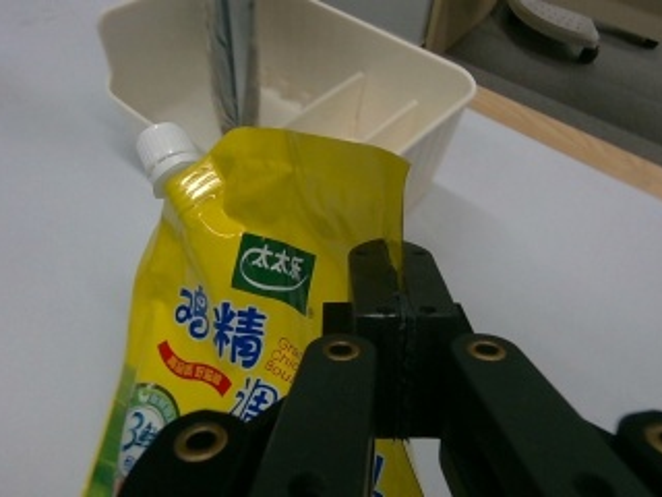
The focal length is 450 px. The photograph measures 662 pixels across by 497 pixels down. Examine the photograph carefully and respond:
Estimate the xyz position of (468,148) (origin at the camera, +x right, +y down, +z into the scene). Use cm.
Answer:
(11.6, -8.4, 37.4)

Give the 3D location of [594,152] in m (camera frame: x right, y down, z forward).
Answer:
(0.247, -0.090, 0.409)

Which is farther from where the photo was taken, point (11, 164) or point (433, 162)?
point (11, 164)

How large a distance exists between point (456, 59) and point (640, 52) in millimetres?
747

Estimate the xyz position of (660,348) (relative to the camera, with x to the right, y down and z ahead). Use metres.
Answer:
(0.204, 0.062, 0.268)

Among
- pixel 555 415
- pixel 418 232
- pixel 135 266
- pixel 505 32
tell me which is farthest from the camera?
pixel 505 32

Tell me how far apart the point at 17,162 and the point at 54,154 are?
0.03 meters

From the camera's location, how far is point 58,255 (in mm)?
293

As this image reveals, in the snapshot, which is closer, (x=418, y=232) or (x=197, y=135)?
(x=418, y=232)

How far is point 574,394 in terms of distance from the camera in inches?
9.82

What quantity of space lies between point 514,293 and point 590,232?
8.8cm

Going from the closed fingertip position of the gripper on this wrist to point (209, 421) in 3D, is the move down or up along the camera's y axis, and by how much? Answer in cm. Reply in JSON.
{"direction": "down", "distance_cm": 1.6}

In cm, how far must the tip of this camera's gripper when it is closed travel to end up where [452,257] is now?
20.4

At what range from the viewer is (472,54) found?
63.58 inches

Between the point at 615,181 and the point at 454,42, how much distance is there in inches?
58.20

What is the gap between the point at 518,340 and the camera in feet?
0.88

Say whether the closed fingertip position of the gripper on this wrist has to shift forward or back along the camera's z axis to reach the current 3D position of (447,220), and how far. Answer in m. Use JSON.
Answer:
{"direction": "forward", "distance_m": 0.212}

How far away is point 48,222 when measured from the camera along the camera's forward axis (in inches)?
12.20

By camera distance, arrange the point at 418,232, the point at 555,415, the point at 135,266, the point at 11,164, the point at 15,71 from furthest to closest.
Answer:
the point at 15,71 > the point at 11,164 > the point at 418,232 > the point at 135,266 > the point at 555,415

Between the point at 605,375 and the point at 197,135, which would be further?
the point at 197,135

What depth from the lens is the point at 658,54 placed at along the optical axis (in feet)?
5.46

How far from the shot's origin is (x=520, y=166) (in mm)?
362

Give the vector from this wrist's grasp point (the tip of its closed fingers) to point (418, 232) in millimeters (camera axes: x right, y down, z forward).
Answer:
(49, -17, 204)

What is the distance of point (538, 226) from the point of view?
0.32 m

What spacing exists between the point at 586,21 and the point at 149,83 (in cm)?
174.2

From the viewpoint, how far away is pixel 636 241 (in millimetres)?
319

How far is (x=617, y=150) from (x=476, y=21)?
1561mm
